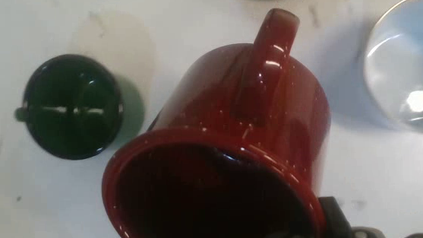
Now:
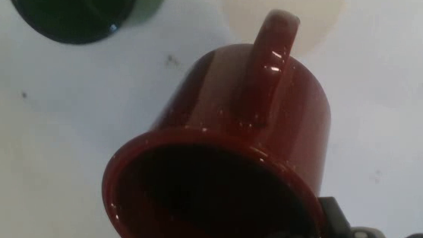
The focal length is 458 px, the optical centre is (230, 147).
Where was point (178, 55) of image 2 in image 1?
hidden
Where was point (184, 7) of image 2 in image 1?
hidden
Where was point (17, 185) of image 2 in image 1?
out of view
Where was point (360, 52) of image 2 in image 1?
hidden
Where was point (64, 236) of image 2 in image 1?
out of view
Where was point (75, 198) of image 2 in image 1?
out of view
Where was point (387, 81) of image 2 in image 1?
hidden
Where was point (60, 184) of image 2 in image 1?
out of view
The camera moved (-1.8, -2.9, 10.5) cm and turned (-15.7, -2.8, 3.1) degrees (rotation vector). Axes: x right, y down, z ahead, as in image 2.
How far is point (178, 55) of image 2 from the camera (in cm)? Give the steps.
In image 1: hidden, so can't triangulate
Depth: about 33.3 cm
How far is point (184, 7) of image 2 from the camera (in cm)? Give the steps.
In image 1: hidden, so can't triangulate
Depth: about 32.1 cm
